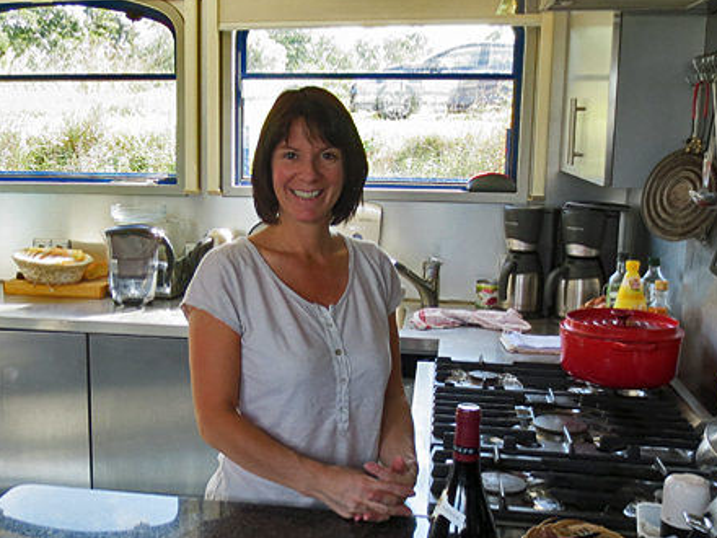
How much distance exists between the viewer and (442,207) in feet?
11.5

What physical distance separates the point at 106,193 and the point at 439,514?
2.79m

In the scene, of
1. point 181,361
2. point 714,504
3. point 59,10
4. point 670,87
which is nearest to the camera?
point 714,504

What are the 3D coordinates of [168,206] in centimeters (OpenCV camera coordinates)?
(-76, -25, 357)

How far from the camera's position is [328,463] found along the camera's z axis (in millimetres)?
1508

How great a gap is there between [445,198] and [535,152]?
0.36 meters

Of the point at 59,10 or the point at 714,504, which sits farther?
the point at 59,10

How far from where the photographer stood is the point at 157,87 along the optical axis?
354 cm

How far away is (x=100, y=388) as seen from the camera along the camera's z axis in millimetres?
3012

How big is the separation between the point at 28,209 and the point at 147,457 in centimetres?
123

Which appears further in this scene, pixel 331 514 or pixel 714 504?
pixel 331 514

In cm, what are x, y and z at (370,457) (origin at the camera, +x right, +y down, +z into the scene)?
(2, 33, 159)

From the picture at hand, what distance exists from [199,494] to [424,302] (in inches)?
40.1

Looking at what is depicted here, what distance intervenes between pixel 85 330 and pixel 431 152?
1.47 m

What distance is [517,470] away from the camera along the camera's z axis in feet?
5.46

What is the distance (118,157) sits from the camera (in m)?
3.62

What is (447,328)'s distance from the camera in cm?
298

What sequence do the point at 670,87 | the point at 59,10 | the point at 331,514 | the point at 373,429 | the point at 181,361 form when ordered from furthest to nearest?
the point at 59,10
the point at 181,361
the point at 670,87
the point at 373,429
the point at 331,514

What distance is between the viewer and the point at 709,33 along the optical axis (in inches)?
92.1

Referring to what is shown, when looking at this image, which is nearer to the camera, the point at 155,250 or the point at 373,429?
the point at 373,429

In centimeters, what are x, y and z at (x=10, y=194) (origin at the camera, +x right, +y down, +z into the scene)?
(-143, -31, 360)

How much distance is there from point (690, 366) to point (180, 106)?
6.67ft

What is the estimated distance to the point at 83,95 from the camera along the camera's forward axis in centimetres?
357
